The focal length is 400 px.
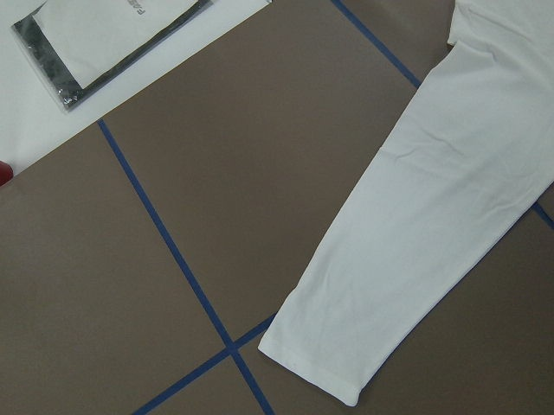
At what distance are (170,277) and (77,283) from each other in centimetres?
13.4

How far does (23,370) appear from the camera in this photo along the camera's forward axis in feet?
1.726

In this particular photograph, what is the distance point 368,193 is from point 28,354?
0.495 m

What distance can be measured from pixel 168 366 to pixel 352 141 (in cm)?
37.4

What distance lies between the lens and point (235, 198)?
547 millimetres

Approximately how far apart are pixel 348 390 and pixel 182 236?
0.283 metres

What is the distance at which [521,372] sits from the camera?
1.435 feet

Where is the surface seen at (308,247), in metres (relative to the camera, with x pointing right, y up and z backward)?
(0.040, -0.048, -0.512)

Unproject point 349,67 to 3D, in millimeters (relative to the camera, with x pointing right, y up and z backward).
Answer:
(103, 205, -576)

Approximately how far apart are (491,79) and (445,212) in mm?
197

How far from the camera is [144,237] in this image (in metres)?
0.552

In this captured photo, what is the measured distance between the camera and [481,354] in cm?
44.8

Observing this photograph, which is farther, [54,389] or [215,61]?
[215,61]

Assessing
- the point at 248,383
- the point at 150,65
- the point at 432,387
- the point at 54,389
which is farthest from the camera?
the point at 150,65

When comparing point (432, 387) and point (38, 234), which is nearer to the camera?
point (432, 387)

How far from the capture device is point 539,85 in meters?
0.522

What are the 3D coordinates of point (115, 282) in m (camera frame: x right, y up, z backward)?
(-0.217, -0.097, -0.540)

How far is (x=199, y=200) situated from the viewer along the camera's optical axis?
0.554 metres

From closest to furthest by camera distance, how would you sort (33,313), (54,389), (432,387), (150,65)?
1. (432,387)
2. (54,389)
3. (33,313)
4. (150,65)

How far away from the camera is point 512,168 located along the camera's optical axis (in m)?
0.499

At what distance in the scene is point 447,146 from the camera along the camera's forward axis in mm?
520

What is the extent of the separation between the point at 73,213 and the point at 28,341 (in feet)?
0.592

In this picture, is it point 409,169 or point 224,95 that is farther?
point 224,95
